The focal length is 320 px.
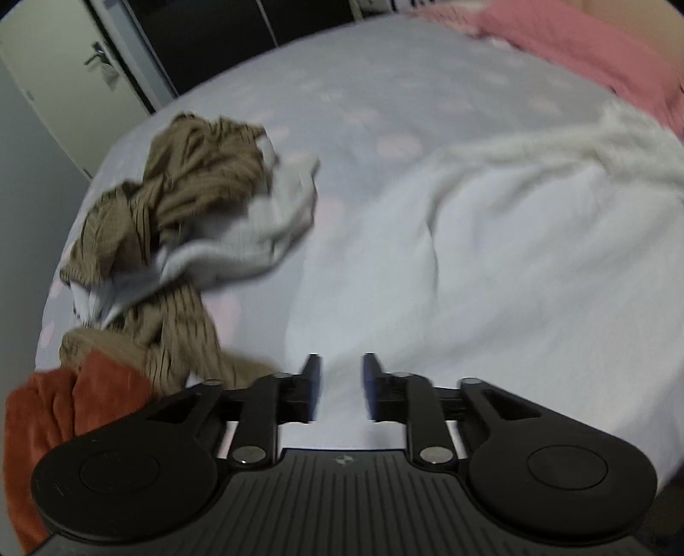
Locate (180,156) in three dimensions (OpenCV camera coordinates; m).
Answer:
(-0.217, -0.171, 0.360)

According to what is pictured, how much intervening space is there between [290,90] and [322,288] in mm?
636

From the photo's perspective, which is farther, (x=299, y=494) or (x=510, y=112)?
(x=510, y=112)

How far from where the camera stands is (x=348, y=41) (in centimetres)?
90.1

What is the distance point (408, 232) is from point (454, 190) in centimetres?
9.4

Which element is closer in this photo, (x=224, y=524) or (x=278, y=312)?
(x=224, y=524)

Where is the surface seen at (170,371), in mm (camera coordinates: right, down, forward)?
(-190, 95, 306)

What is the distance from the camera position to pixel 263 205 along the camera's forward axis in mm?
379

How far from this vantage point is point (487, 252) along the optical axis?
311 millimetres

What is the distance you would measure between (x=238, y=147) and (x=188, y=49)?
2.109 meters

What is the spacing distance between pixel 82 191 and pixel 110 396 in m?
2.408

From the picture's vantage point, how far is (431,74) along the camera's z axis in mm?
591

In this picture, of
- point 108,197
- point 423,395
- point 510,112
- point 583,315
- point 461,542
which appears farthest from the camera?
point 510,112

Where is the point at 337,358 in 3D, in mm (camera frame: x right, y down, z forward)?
(-6, 68, 296)

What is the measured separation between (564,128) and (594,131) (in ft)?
0.209

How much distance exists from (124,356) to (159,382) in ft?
0.248

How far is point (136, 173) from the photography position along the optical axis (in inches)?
29.13

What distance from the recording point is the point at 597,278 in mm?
258

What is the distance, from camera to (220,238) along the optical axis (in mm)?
353

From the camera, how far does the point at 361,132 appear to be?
503mm

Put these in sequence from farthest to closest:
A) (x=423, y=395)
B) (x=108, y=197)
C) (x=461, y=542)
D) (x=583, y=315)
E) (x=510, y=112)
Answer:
1. (x=510, y=112)
2. (x=108, y=197)
3. (x=583, y=315)
4. (x=423, y=395)
5. (x=461, y=542)

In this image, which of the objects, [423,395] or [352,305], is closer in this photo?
[423,395]

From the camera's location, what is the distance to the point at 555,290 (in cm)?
26.6
